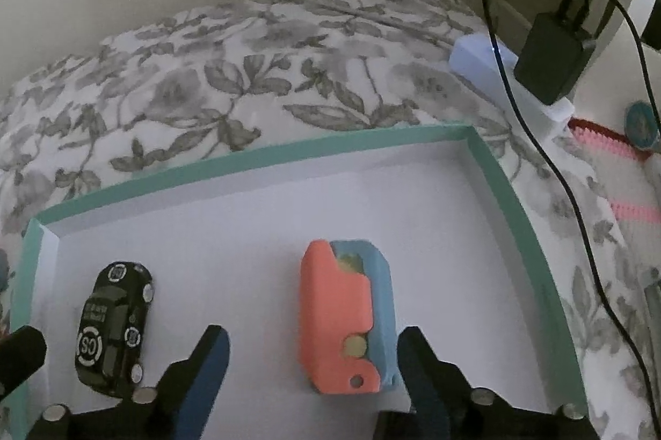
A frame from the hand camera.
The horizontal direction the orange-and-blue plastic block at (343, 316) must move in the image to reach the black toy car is left.
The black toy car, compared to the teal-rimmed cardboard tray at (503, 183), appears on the left side in the image.
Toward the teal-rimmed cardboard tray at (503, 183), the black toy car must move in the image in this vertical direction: up.
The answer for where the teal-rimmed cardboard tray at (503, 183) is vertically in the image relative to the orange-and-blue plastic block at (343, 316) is up.
